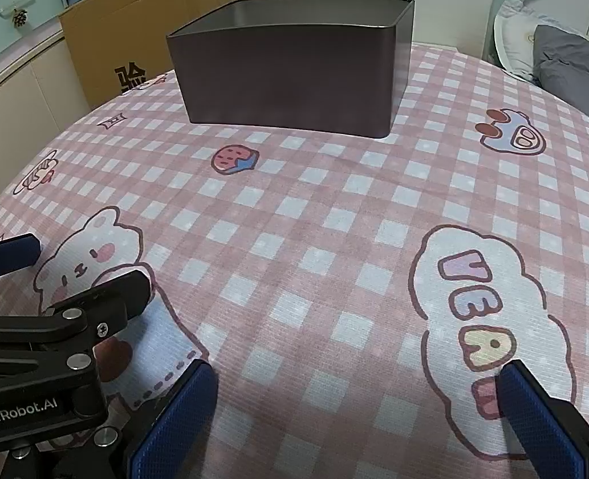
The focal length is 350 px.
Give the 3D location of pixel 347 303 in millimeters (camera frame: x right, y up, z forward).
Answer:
(19, -23, 127)

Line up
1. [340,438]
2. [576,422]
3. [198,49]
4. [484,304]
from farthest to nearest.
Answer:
[198,49] > [484,304] > [340,438] > [576,422]

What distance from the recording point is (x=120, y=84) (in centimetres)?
81.2

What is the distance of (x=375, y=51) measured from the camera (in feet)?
0.510

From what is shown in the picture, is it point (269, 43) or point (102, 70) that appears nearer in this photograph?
point (269, 43)

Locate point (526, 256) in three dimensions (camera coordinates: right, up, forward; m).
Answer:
(0.098, -0.006, 0.127)

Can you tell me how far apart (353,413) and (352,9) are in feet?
0.830

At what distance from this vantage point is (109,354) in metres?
0.126

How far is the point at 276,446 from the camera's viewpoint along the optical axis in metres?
0.096

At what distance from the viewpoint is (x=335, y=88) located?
180 mm

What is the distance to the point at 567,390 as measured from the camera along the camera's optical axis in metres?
0.088

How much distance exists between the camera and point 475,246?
0.135 metres

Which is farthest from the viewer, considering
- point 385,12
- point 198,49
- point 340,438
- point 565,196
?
point 385,12

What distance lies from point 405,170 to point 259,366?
0.389 ft

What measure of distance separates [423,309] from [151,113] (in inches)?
9.90

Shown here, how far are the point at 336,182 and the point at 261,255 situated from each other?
53 millimetres

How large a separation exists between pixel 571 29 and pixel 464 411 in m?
1.508

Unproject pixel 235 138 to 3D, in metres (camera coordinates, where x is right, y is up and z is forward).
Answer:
(-0.038, 0.062, 0.210)

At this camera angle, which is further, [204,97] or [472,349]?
[204,97]

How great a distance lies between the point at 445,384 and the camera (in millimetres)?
101

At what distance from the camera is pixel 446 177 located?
0.165 metres

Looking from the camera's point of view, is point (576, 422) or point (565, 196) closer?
point (576, 422)

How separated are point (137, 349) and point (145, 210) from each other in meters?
0.080
